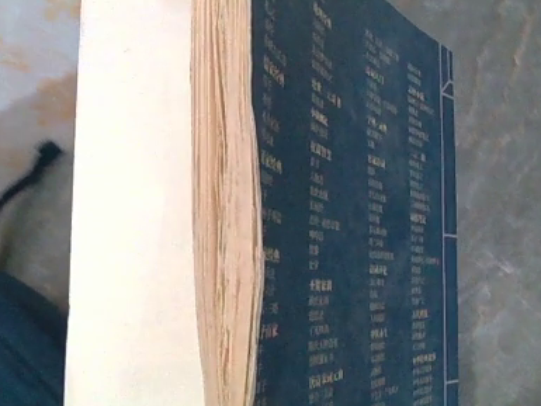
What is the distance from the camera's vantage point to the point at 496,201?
343mm

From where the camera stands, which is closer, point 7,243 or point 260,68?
point 260,68

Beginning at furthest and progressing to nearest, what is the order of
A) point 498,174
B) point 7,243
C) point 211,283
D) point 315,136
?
point 7,243 → point 498,174 → point 315,136 → point 211,283

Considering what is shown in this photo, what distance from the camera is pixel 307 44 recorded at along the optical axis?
129mm

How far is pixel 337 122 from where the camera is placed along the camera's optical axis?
14.1cm

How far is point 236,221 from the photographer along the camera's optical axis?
0.326ft

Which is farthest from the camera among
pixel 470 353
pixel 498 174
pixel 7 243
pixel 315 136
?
pixel 7 243

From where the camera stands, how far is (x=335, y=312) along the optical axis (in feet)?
0.438

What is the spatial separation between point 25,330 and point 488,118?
317 millimetres

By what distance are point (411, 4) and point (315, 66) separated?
327mm

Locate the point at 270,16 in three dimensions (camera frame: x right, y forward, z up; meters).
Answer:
(0.000, 0.114, 0.038)

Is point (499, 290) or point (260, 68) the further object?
point (499, 290)

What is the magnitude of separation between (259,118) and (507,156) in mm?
287

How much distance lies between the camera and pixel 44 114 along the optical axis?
47.0 centimetres

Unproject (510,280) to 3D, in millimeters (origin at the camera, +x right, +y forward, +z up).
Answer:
(140, 322, -45)

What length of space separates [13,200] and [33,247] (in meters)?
0.060

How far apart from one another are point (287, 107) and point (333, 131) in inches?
0.91

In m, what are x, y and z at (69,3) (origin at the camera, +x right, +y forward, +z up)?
(-0.153, 0.423, 0.152)

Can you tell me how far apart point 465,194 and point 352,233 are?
0.231m

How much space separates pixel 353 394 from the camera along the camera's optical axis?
0.456 ft

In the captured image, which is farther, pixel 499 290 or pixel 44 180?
pixel 44 180

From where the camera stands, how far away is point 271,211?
11.1 cm

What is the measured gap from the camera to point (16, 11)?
1.319ft
